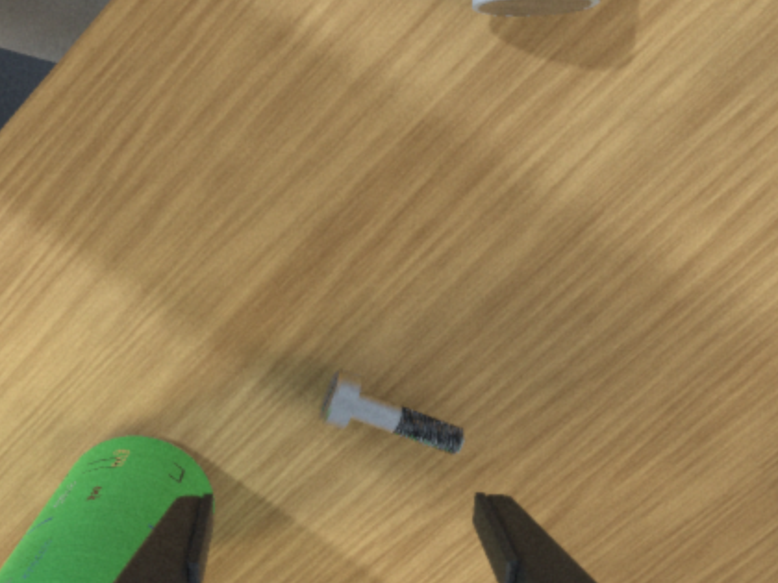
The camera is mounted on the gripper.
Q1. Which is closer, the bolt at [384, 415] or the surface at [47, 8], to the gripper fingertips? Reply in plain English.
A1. The bolt at [384, 415] — that one's closer.

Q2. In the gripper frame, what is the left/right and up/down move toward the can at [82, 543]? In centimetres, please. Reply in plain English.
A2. Shift 6.3 cm left and 3.3 cm down.

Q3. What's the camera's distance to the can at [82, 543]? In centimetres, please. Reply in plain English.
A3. Looks like 16.3 cm.

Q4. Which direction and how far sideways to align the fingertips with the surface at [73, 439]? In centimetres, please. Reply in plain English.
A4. Approximately 8.7 cm left.

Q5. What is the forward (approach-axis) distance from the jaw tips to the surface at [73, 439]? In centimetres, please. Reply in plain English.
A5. Estimated 9.8 cm.

